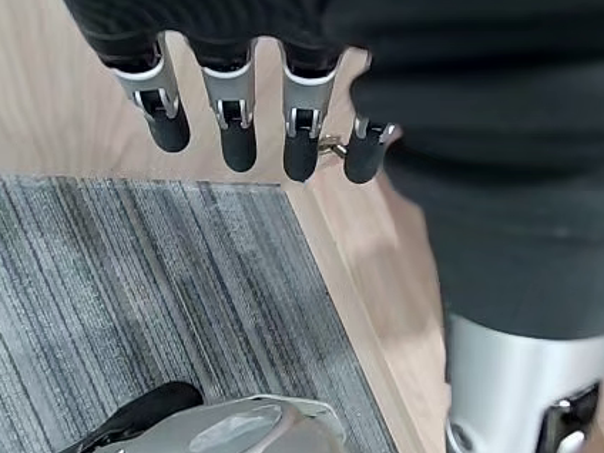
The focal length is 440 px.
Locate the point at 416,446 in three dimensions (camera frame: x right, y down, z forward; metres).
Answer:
(0.159, 0.305, 0.599)

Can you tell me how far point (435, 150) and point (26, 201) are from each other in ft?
1.79

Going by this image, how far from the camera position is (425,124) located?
0.06 metres

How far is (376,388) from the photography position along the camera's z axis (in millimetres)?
631

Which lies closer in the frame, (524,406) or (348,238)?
(524,406)

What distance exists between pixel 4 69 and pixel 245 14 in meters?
0.31

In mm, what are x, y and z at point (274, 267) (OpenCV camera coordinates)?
(-40, 58, 625)

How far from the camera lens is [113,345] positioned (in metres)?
0.50

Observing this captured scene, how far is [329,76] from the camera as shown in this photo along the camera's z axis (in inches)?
5.63

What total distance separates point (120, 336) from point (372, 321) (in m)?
0.33

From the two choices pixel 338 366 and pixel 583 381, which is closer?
pixel 583 381

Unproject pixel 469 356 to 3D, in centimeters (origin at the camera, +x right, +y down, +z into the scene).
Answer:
(3.0, 2.4, 8.1)

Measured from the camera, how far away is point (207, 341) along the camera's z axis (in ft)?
1.81

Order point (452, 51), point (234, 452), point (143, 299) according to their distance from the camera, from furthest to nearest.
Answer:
1. point (143, 299)
2. point (234, 452)
3. point (452, 51)

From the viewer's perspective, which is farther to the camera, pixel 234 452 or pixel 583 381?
pixel 234 452

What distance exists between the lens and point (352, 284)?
60.5 cm

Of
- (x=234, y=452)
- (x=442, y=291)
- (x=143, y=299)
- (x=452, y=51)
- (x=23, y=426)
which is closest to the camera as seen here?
(x=452, y=51)

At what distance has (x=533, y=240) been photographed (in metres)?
0.06

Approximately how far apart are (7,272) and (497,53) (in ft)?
1.79

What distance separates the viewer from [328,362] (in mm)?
624

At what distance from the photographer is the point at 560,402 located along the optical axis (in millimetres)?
76

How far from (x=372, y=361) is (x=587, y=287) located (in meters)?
0.59

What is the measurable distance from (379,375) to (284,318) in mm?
158
